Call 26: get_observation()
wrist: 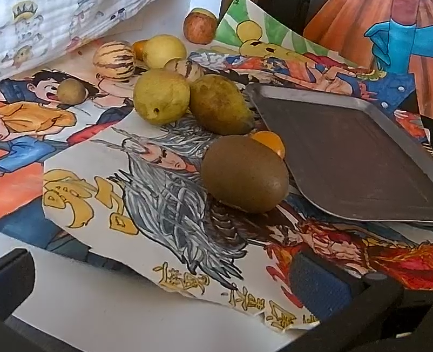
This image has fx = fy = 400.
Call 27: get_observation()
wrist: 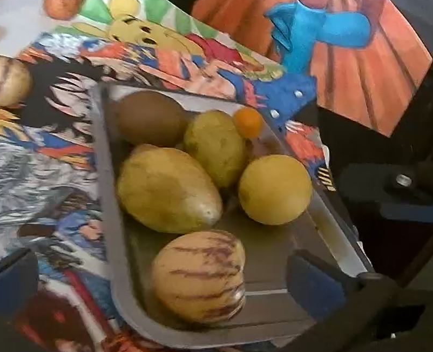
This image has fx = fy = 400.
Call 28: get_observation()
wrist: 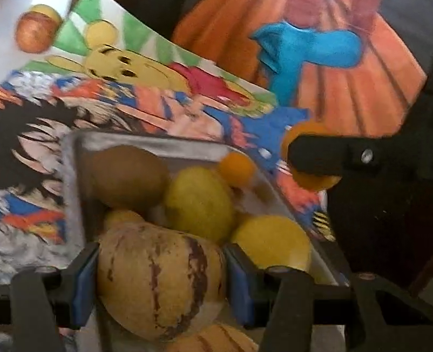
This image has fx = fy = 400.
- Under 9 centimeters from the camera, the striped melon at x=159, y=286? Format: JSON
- {"answer": false}
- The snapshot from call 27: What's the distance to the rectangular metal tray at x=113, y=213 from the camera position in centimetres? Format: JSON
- {"answer_cm": 25}
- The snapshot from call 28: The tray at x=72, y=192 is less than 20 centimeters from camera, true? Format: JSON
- {"answer": false}
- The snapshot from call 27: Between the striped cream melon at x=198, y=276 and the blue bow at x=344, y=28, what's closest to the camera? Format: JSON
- {"answer": "striped cream melon"}
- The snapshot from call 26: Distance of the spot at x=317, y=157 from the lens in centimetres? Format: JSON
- {"answer_cm": 40}
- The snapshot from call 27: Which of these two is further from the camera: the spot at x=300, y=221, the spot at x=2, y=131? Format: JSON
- {"answer": "spot at x=300, y=221"}
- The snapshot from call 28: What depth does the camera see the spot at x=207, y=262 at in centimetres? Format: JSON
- {"answer_cm": 13}
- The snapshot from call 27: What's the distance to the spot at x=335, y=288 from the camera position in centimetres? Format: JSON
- {"answer_cm": 11}
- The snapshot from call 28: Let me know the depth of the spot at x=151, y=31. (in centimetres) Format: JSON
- {"answer_cm": 65}
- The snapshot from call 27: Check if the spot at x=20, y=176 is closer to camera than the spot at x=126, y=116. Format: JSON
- {"answer": true}
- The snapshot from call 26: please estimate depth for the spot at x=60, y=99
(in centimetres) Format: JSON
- {"answer_cm": 38}
